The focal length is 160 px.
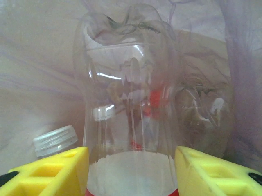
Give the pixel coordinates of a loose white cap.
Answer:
(55, 140)

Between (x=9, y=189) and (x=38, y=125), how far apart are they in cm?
13.1

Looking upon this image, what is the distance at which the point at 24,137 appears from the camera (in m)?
0.17

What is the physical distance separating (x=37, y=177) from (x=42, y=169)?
0.01m

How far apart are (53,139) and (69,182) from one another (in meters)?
0.12

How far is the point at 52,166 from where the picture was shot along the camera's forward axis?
0.07 m

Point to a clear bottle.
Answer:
(129,94)

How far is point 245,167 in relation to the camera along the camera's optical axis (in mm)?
68

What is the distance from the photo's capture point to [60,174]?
6.3 centimetres

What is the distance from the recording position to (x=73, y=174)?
0.07 meters

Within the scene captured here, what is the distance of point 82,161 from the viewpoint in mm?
82

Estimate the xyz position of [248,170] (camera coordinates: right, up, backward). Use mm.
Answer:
(48, -30, -65)

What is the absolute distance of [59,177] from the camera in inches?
2.39

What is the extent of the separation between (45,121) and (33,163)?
114 millimetres

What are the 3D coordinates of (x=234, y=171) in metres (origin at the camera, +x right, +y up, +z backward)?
(0.042, -0.030, -0.065)

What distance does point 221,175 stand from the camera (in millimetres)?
71
